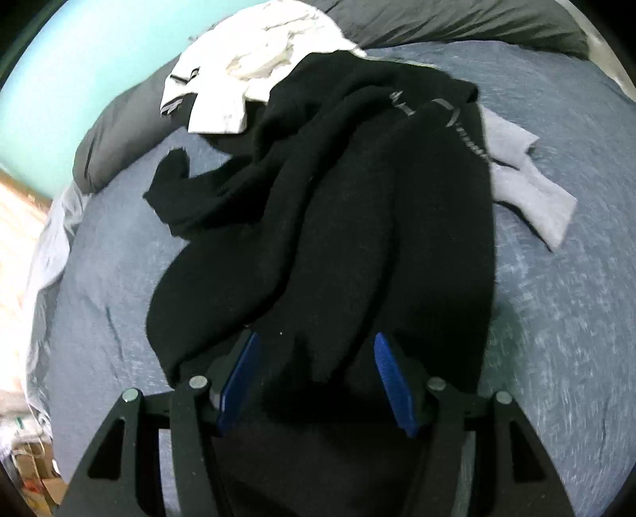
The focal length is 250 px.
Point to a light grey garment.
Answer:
[528, 186]

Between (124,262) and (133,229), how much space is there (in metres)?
0.071

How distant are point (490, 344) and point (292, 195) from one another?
6.88 inches

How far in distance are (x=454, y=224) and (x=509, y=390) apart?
126 millimetres

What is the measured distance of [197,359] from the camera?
0.541 feet

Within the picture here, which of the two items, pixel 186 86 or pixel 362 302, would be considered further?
pixel 186 86

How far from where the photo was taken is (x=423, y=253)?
14.4 centimetres

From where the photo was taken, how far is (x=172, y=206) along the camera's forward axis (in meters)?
0.256

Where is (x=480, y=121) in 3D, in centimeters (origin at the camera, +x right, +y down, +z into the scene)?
(15.7, -14.7, 16.2)

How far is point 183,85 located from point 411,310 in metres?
0.602

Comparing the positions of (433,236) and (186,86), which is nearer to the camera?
(433,236)

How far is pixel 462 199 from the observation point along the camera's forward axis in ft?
0.473

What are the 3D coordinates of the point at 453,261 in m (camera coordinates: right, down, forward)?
(0.088, -0.008, 0.142)

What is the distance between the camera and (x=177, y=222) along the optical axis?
243 mm

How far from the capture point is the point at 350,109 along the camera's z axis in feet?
0.470

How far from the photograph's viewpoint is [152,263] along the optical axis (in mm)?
299

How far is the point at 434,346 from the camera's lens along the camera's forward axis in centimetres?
13.2
